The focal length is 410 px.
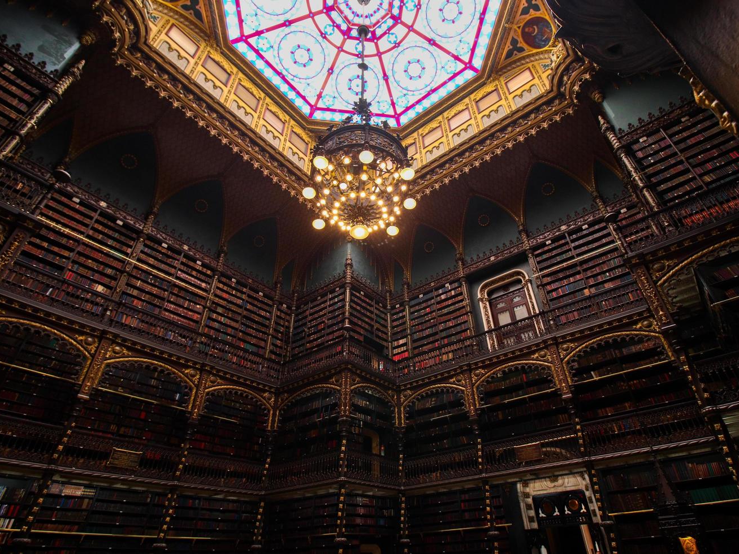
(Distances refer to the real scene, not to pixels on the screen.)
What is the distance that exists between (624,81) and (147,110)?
34.4 ft

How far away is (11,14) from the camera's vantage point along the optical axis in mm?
7203

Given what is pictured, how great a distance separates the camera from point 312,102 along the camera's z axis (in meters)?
12.5

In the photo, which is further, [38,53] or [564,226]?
[564,226]

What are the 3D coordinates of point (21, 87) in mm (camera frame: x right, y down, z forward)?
(-5689, -3100, 6903)

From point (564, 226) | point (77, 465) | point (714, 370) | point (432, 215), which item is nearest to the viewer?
point (714, 370)

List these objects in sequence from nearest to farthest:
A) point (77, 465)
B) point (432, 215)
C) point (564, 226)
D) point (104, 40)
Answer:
point (77, 465) < point (104, 40) < point (564, 226) < point (432, 215)

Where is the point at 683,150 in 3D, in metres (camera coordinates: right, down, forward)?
(5.74, -2.31, 7.14)

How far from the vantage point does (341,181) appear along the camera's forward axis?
6.41 metres

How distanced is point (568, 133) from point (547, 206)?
5.94 feet

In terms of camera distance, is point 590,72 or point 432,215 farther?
point 432,215

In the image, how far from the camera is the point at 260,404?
9.81 m

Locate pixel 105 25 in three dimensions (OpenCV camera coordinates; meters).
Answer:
(-4.93, -4.72, 7.82)

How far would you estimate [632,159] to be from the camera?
766cm

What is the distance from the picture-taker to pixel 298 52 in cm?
1184

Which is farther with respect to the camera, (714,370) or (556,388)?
(556,388)

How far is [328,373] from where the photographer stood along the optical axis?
9.42 metres

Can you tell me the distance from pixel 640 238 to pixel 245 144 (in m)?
9.06

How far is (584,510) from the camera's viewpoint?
261 inches

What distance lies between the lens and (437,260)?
12.0 meters

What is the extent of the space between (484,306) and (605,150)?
15.4ft

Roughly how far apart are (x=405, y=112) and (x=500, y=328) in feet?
24.9

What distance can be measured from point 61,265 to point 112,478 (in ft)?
13.1
